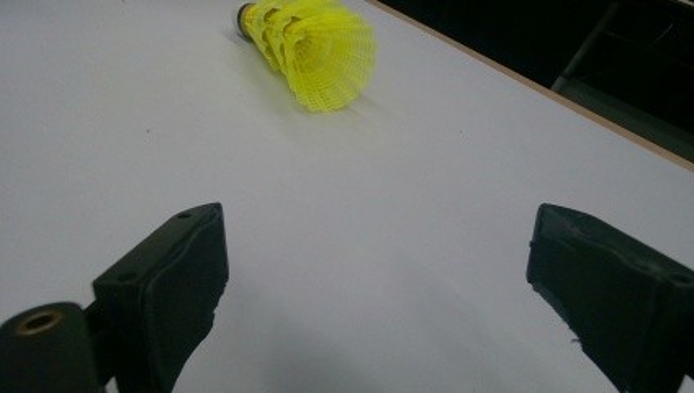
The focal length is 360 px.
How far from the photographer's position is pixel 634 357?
0.065 metres

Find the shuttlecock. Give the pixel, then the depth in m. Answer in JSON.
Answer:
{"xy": [316, 48], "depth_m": 0.243}

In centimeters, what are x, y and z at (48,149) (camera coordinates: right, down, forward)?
(-13.7, -2.1, 16.2)

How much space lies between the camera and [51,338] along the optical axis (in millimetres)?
54

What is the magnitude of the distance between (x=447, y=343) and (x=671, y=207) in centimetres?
24.7

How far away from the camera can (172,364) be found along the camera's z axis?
0.066 m

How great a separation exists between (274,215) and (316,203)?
2.3 centimetres

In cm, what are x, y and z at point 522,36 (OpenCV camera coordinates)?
(73.2, -66.0, 146.4)

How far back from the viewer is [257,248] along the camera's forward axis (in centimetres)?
15.3

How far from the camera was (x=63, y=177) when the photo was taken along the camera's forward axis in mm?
154

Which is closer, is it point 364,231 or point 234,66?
point 364,231

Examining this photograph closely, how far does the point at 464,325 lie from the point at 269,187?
4.37 inches

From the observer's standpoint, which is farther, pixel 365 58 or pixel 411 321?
pixel 365 58

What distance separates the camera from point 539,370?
143 mm

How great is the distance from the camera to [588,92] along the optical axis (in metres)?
1.442

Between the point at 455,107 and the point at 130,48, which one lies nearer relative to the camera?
the point at 130,48

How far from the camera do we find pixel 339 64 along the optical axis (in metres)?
0.246

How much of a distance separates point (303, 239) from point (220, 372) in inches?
2.51
